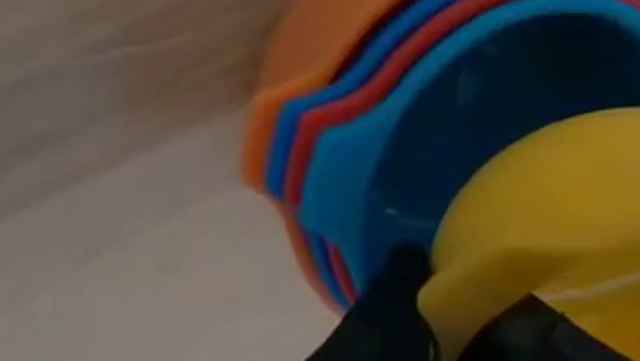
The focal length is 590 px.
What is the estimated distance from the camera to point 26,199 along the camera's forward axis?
0.141m

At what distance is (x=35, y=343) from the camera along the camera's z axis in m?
0.158

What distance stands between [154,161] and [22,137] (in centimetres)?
2.7

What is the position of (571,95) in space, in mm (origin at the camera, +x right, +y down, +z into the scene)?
(58, -20, 130)

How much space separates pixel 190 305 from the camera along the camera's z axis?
0.167m

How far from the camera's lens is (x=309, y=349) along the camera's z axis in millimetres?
187

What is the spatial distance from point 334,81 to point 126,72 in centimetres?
4.9

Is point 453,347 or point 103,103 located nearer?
point 453,347

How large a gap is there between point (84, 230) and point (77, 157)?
0.019 m

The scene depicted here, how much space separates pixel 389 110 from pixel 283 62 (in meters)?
0.037

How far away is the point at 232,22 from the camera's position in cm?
13.6

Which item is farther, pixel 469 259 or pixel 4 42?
pixel 4 42

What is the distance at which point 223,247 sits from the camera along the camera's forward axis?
162 millimetres

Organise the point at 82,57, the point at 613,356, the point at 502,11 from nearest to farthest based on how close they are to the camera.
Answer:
the point at 613,356, the point at 502,11, the point at 82,57

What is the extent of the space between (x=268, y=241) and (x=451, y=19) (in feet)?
0.273

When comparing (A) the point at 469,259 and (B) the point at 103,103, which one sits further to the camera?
(B) the point at 103,103

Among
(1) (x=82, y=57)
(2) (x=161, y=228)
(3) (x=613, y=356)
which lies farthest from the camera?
(2) (x=161, y=228)

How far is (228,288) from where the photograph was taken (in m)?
0.168

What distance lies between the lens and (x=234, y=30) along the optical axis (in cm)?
13.7

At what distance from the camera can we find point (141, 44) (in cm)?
13.3

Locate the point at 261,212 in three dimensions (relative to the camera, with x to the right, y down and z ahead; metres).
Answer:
(-0.015, 0.008, 0.161)

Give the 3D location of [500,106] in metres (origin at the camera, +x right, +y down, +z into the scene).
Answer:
(0.041, -0.017, 0.130)

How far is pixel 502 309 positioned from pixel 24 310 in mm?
124
